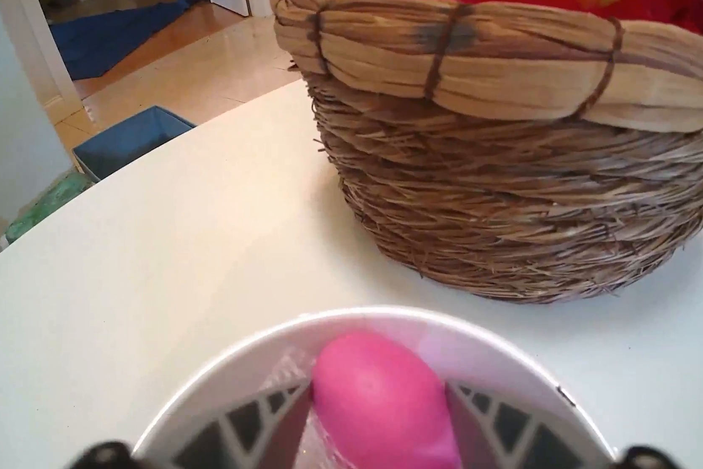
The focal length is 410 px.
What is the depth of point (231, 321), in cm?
19.4
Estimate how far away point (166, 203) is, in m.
0.254
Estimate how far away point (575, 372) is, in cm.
17.2
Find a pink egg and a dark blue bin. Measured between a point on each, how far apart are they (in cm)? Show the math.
Pink egg: at (378, 396), depth ≈ 11.5 cm
Dark blue bin: at (138, 135), depth ≈ 131.7 cm
Offset across the image ≈ 96.3 cm
Depth offset = 131.7 - 11.5 = 120.2 cm
Straight-line distance = √(offset across the image² + depth offset²) = √(96.3² + 120.2²) = 154.0 cm
